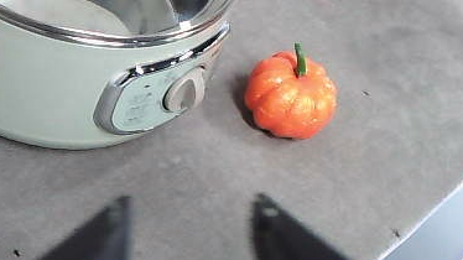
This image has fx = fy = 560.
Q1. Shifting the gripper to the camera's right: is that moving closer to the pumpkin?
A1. yes

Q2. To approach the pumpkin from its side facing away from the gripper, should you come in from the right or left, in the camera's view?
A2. right

